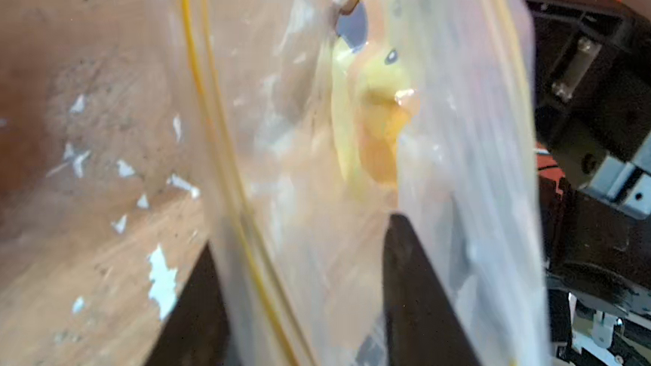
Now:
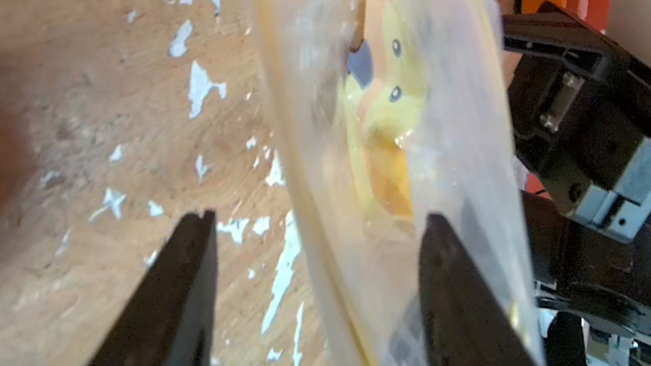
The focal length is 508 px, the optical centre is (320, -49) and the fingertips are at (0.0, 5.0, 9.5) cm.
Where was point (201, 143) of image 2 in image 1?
[178, 100]
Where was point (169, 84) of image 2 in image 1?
[142, 32]
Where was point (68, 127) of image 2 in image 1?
[19, 70]
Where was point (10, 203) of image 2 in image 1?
out of view
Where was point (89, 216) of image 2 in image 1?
[45, 174]
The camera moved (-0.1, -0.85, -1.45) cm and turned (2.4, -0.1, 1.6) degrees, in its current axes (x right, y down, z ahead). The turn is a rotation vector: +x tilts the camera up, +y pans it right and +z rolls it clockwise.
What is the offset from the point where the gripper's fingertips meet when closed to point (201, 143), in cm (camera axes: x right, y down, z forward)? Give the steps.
Match in image 1: (178, 100)
Lens distortion: small
Without the rotation = (178, 100) rotated by (-2.4, 0.1, -1.6) degrees = (182, 127)
Parallax in x = 182 - 201 = -19 px
Pixels from centre = 182 - 320 = -138 px
Depth = (focal length * move right - pixels from centre * move ahead) / parallax = (508 * (-0.1) - (-138) * (-1.45)) / (-19) = (-50.8 - 200.1) / (-19) = -250.9 / (-19) = 13.2 cm
Right of the camera: about -3.1 cm
Down from the camera: about 4.7 cm
Offset = (right, down, depth) - fingertips = (-3.1, 4.7, 13.2) - (0.0, 5.0, 9.5) = (-3.1, -0.3, 3.7) cm
Would closing now pinch that exact spot? no
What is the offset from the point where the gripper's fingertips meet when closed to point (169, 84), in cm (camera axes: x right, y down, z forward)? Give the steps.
Match in image 1: (142, 32)
Lens distortion: small, but non-square pixels can throw off triangulation
Estimated depth: about 12.3 cm
Right of the camera: about -3.7 cm
Down from the camera: about 3.0 cm
Offset = (right, down, depth) - fingertips = (-3.7, 3.0, 12.3) - (0.0, 5.0, 9.5) = (-3.7, -2.0, 2.8) cm
Would closing now pinch that exact spot? no
